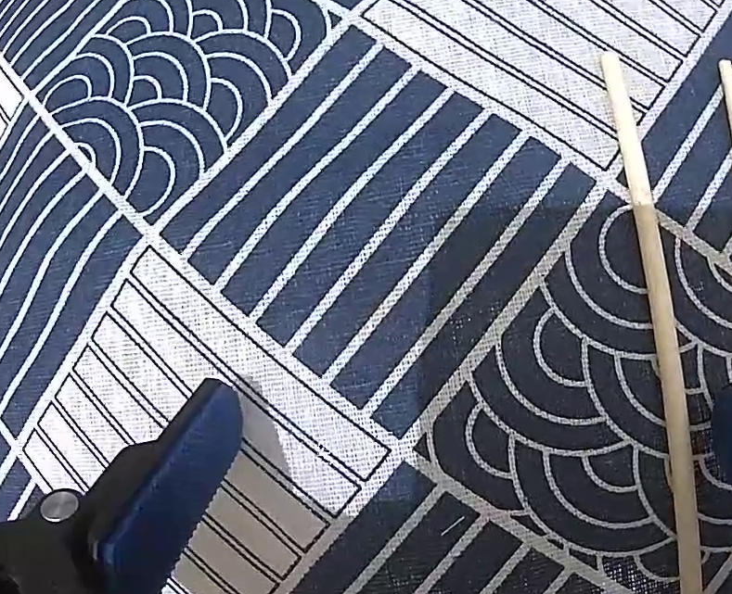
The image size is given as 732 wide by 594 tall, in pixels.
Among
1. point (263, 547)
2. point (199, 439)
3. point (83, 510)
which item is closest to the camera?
point (83, 510)

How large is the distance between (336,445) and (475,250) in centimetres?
5.1

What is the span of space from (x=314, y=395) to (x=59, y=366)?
7.2 cm

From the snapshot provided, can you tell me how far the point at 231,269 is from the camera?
0.426ft

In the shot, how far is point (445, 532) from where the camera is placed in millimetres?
112

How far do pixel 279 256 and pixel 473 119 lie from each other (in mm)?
54

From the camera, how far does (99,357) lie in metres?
0.133

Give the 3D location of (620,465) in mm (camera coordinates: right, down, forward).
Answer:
(51, 37, 107)

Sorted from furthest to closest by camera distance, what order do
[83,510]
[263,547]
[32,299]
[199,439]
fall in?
[32,299] > [263,547] > [199,439] > [83,510]

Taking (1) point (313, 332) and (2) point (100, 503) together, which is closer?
(2) point (100, 503)

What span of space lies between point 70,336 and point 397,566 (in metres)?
0.097

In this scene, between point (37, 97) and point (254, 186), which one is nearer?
point (254, 186)

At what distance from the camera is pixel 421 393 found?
0.118 m

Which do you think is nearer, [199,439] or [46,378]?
[199,439]

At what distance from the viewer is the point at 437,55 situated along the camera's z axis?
0.130 meters

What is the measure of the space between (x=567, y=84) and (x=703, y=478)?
9.7 centimetres

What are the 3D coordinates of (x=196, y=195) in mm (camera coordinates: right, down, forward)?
(-42, -24, 135)

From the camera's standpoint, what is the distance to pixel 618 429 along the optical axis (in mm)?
109

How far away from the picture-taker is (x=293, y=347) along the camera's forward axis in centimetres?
12.4

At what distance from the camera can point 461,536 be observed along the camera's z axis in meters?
0.111

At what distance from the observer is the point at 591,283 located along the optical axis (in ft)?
0.376

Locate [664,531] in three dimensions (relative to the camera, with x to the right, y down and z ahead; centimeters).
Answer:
(6.1, 5.2, 10.3)
